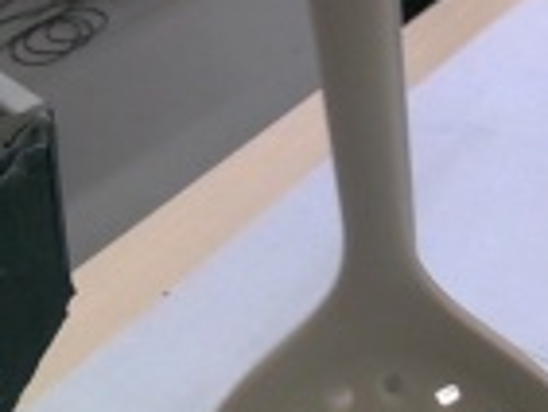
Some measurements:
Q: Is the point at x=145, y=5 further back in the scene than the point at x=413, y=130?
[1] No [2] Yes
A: [2]
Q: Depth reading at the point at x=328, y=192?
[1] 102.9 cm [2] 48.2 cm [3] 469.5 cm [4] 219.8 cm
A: [2]
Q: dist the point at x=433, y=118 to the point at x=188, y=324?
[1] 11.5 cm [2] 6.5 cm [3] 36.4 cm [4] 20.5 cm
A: [4]
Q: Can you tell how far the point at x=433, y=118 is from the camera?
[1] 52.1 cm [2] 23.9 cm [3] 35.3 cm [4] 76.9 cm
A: [1]
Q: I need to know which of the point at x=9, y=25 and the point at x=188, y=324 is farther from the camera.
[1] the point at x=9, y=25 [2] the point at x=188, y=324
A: [1]
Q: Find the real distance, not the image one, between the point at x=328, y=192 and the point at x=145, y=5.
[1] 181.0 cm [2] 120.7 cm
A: [1]
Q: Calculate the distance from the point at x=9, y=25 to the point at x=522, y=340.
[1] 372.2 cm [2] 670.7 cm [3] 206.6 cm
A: [3]
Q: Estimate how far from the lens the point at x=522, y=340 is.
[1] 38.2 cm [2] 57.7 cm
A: [1]
